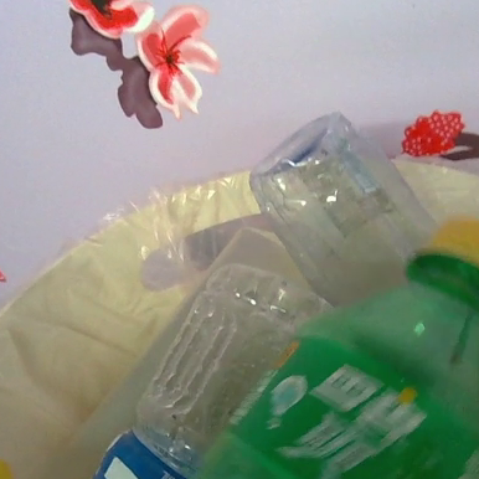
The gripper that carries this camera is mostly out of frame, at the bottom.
Euclidean distance, fingertips → the bin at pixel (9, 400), in metres? No need to be exact.
I estimate 0.15 meters.
